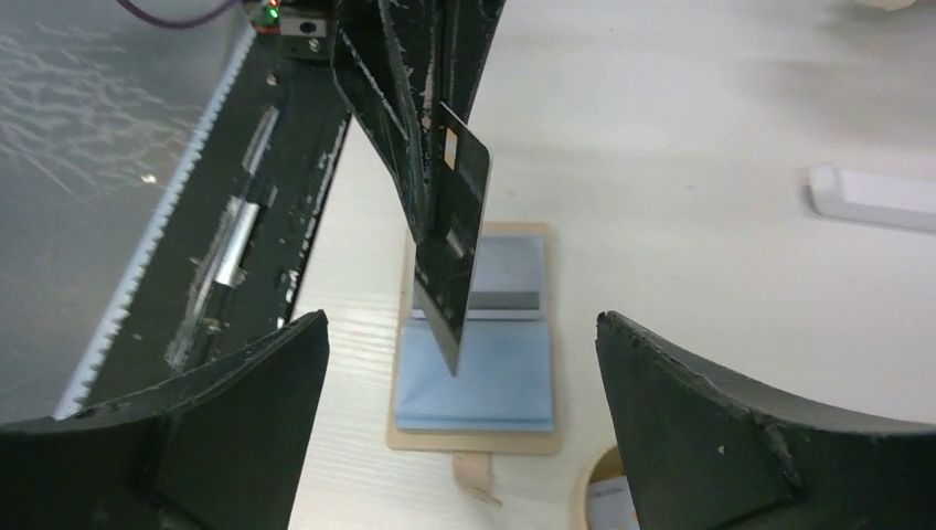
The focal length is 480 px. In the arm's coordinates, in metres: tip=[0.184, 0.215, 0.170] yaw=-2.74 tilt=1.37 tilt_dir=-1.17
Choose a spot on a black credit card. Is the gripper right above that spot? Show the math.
Black credit card: pixel (455, 237)
Where the gripper would land: (461, 339)
Gap right in the image ≈ -0.002 m
Gap up in the image ≈ 0.027 m
Image right, in the arm's axes = (cos(yaw), sin(yaw)) = (cos(-2.74), sin(-2.74)) = (-0.920, -0.391)
Image up, in the arm's axes = (-sin(yaw), cos(yaw)) = (0.391, -0.920)
Move = gap right × image right + gap up × image up = -0.002 × (-0.920, -0.391) + 0.027 × (0.391, -0.920) = (0.012, -0.024) m
New position = tip + move = (0.184, 0.215) + (0.012, -0.024) = (0.196, 0.191) m
Length of the move = √(0.012² + (-0.024)²) = 0.027 m
Lined up (within 0.02 m)? 0.027 ≥ 0.02, so no
